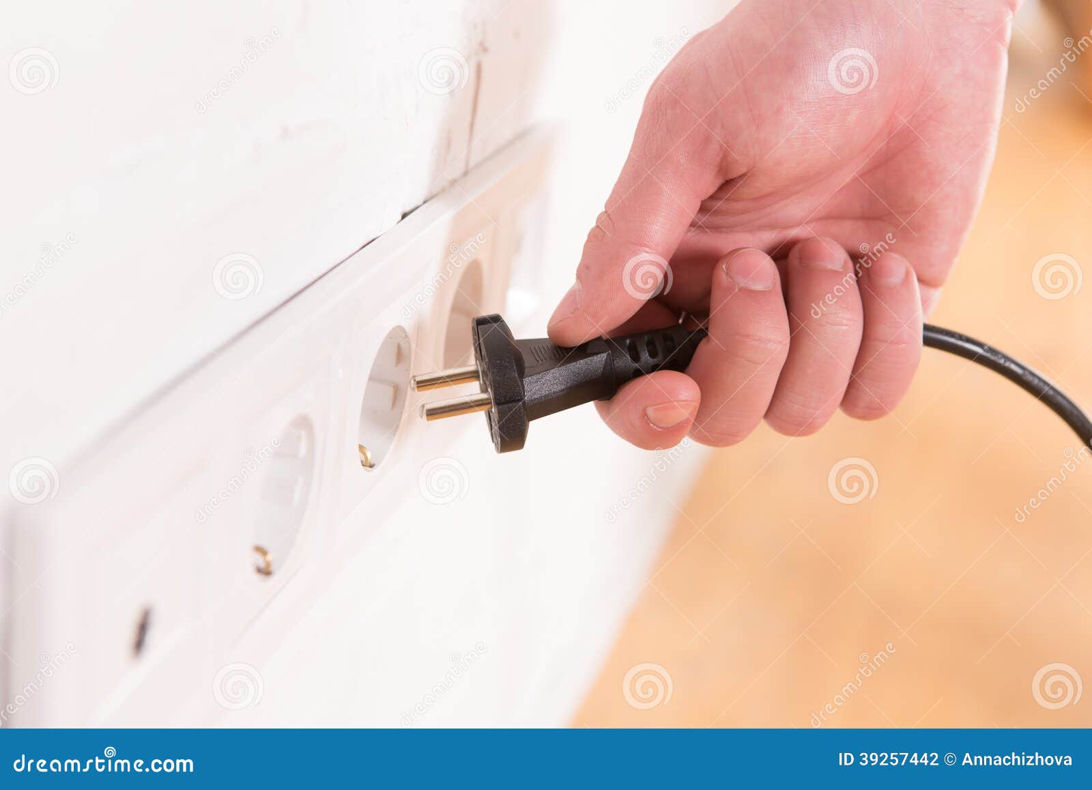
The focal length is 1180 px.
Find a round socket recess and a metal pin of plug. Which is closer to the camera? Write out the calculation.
Round socket recess: at (383, 398), depth ≈ 32.9 cm
Metal pin of plug: at (456, 407), depth ≈ 29.3 cm
Depths: 29.3 < 32.9
Closer: metal pin of plug
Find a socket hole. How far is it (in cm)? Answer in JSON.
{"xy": [282, 491], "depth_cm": 28.9}
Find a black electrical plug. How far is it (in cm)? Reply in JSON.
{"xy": [549, 375], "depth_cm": 30.3}
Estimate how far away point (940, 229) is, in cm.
44.4
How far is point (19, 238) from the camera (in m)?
0.201
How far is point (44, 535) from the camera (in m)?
0.208
